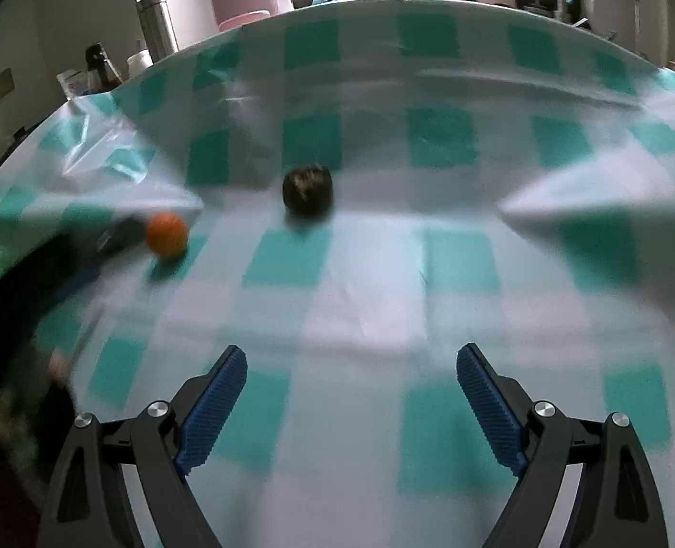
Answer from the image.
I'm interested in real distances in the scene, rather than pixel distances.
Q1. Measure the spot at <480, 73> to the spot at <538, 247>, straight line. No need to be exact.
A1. Just about 17 centimetres.

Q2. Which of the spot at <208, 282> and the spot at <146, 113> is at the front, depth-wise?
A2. The nearer one is the spot at <208, 282>.

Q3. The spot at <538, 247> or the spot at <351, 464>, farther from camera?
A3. The spot at <538, 247> is the farther one.

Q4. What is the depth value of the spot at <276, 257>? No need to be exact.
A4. About 21 centimetres.

